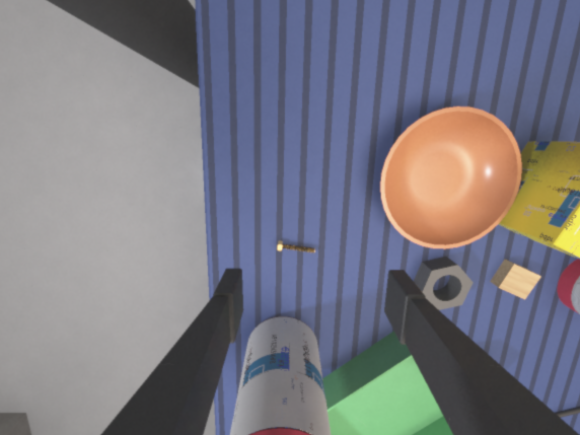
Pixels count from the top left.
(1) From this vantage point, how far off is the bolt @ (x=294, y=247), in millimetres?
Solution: 265 millimetres
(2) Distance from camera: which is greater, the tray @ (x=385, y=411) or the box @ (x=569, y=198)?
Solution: The tray
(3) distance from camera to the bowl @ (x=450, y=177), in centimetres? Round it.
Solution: 25 centimetres
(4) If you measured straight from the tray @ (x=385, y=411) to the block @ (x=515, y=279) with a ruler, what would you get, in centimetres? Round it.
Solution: 18 centimetres
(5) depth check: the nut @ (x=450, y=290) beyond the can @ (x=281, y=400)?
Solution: Yep
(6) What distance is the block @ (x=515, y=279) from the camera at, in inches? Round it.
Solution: 10 inches
